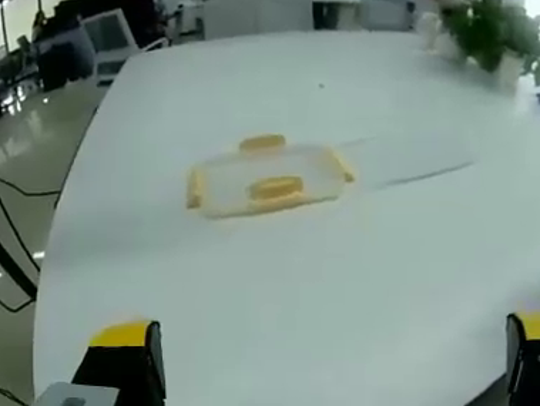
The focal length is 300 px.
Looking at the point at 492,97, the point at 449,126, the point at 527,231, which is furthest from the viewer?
the point at 492,97

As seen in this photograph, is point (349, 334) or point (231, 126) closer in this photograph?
point (349, 334)

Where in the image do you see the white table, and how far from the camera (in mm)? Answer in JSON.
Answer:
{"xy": [339, 295], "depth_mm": 260}

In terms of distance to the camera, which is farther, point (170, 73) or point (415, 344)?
point (170, 73)

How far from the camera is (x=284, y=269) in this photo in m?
0.287

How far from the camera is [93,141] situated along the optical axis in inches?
19.68

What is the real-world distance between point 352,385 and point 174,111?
54.1cm

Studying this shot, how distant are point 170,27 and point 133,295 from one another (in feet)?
11.216

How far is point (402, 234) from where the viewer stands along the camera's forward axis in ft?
1.000

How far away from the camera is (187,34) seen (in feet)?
9.610

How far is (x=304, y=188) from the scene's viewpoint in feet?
1.197

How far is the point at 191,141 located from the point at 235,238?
21.9cm

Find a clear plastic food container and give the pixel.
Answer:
(267, 181)

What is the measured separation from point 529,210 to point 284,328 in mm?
362

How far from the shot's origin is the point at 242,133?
1.563ft

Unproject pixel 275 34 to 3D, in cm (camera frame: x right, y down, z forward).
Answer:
(-0.3, -64.4, 104.2)

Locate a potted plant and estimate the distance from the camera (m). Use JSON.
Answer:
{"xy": [496, 32], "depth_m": 0.543}

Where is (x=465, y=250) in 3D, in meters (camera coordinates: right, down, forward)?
(0.209, 0.056, 0.277)

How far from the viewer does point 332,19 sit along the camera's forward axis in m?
3.103

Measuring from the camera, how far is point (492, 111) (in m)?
0.528
